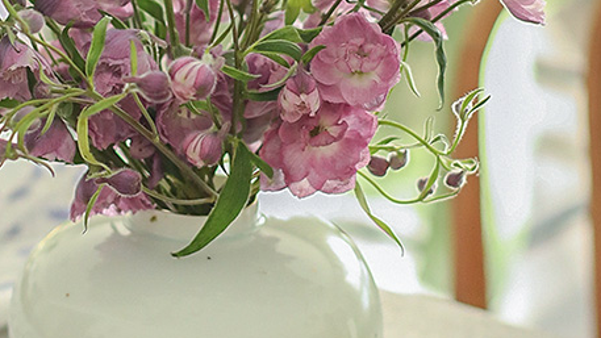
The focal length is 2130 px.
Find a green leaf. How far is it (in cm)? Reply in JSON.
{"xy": [225, 201], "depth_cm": 107.3}
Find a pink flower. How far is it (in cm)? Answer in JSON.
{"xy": [318, 150], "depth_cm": 107.1}
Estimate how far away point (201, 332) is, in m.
1.12
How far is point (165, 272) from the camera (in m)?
1.14
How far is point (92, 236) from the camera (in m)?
1.18
